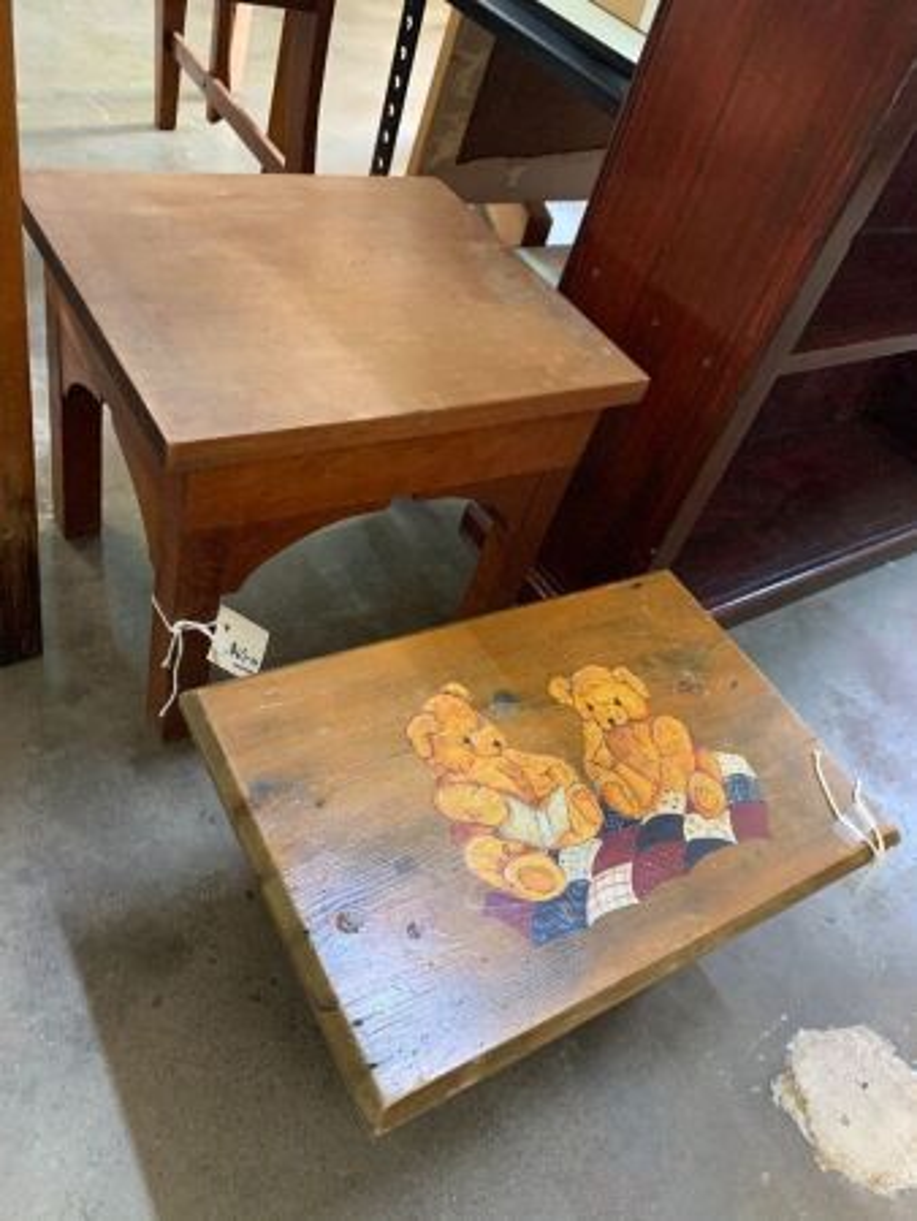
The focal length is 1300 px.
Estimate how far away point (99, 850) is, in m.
0.97
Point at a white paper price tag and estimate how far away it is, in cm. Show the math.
Pixel: (237, 644)
Edge pixels: (226, 606), (245, 674)
Size in pixels = √((245 − 226)² + (674 − 606)²) = 71 px
Physical size ≈ 5.0 cm
Distance = focal length × physical size / size in pixels = 1300 × 5.0 / 71 = 91.5 cm
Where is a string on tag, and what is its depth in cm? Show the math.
Pixel: (180, 647)
Edge pixels: (164, 714), (185, 619)
Size in pixels = √((185 − 164)² + (714 − 619)²) = 97 px
Physical size ≈ 7.1 cm
Distance = focal length × physical size / size in pixels = 1300 × 7.1 / 97 = 95.2 cm
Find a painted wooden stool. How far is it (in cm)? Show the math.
Pixel: (516, 823)
Edge pixels: (267, 888), (815, 747)
Size in pixels = √((815 − 267)² + (888 − 747)²) = 566 px
Physical size ≈ 34.9 cm
Distance = focal length × physical size / size in pixels = 1300 × 34.9 / 566 = 80.2 cm
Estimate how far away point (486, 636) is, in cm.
89.5
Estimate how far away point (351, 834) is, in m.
0.77
